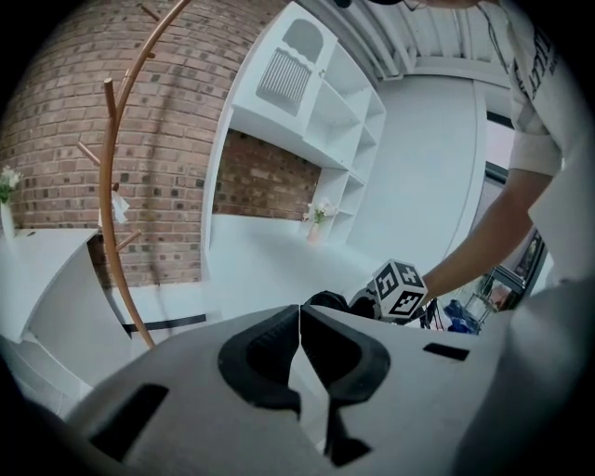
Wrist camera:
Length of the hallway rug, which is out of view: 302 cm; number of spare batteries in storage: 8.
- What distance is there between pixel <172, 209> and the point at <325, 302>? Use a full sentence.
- The distance from pixel <172, 209> to the point at <325, 302> is 78.7 centimeters.
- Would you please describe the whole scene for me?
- A fisheye view shows a room with a brick wall, a wooden coat stand and white furniture, including a cabinet with open shelves. A person in a white top stands on the right with an arm reaching down near a cube covered in black and white markers. The gripper's black fingers are at the bottom of the view, and there are flowers by the shelves and at the left edge.
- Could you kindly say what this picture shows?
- It shows a gripper's view of a room with white furniture, a brick wall, a wooden coat stand and a person on the right.
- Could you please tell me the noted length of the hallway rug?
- 302 cm
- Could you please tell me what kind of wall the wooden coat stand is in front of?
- The wooden coat stand is in front of a brick wall.
